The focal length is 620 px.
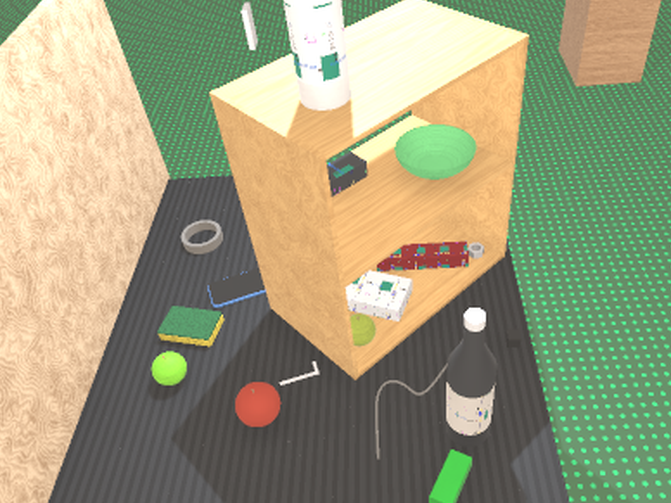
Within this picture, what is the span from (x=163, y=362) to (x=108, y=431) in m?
0.154

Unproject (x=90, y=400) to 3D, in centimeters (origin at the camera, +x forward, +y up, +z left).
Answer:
(120.9, -28.3, 46.3)

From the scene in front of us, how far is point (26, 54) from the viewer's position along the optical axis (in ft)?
3.595

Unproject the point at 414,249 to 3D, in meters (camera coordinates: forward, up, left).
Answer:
(1.336, 0.004, -0.172)

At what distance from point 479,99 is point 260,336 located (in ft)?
2.083

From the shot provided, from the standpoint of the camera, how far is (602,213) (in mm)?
2359

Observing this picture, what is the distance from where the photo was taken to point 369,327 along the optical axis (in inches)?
46.46

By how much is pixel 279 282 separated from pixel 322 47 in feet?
1.634

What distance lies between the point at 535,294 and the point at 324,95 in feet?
4.763

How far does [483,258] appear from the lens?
4.419 feet

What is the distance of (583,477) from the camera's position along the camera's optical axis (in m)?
1.620

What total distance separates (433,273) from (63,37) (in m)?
0.861

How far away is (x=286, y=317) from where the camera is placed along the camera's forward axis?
128.0cm

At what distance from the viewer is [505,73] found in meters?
1.077

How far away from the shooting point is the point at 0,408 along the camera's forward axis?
965 mm

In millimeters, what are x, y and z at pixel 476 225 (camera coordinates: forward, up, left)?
(1364, 58, -314)

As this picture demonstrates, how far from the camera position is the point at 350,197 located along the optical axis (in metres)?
1.153
